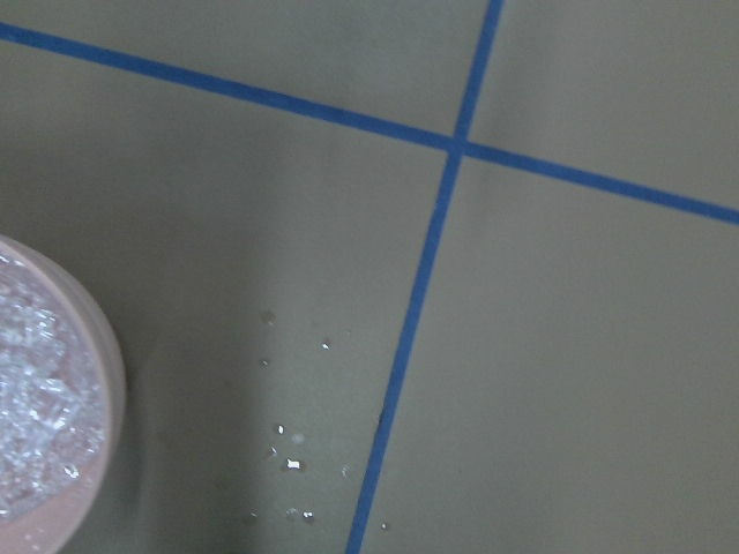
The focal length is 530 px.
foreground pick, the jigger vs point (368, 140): No jigger in view.
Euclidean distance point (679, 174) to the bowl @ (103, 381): 38.2 cm.
